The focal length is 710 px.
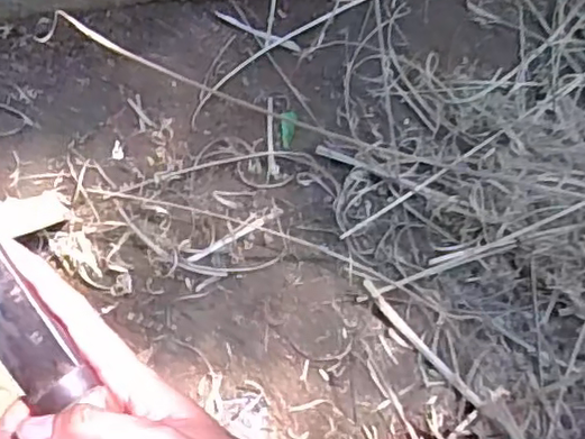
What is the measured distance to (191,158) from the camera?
716 millimetres

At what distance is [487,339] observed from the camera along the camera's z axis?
712 mm

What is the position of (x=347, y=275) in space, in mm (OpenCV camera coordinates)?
(50, 56, 705)

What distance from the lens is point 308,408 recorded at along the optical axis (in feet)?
2.22

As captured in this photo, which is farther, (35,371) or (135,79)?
(135,79)

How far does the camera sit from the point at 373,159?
731 millimetres

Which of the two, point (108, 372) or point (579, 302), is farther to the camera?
point (579, 302)

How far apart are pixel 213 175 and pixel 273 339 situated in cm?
17.4

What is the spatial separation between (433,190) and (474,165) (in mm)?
46

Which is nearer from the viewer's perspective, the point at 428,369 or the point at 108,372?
the point at 108,372

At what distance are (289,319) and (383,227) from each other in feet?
0.43

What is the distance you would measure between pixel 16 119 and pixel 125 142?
11.4cm

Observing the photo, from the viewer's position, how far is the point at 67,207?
2.241 feet

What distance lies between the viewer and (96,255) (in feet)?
2.21

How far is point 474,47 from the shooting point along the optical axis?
0.78m

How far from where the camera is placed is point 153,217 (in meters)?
0.69

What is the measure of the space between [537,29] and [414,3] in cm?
12.8

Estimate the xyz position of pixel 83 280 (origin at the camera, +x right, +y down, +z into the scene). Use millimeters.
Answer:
(-205, 59, 669)

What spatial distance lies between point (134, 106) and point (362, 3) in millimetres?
257

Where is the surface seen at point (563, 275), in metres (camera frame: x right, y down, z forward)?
(0.244, 0.053, 0.703)

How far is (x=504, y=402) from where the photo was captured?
26.43 inches
